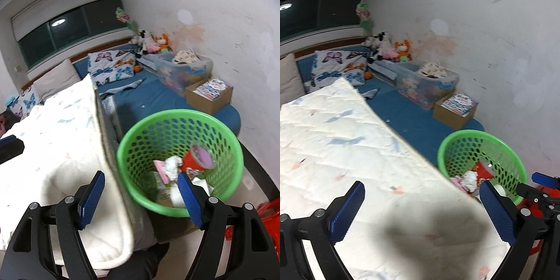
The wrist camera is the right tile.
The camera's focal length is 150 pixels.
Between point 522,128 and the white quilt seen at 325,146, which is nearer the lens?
white quilt seen at 325,146

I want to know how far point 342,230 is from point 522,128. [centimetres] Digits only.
101.6

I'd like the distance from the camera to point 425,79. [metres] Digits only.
0.883

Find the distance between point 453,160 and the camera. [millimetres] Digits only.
490

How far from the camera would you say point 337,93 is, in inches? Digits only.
17.3

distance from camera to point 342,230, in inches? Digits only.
2.6

